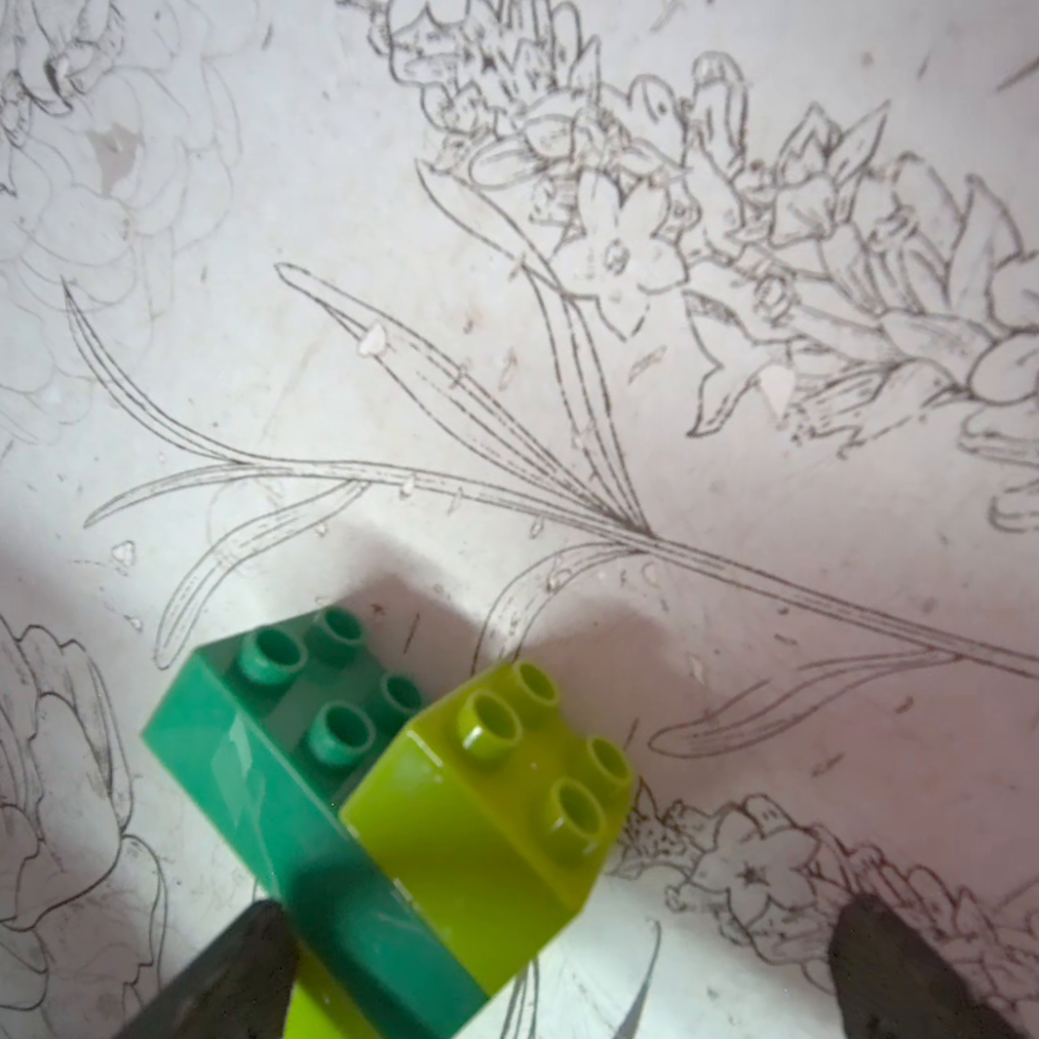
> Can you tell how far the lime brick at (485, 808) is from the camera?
0.085 m
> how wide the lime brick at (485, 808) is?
0.031 m
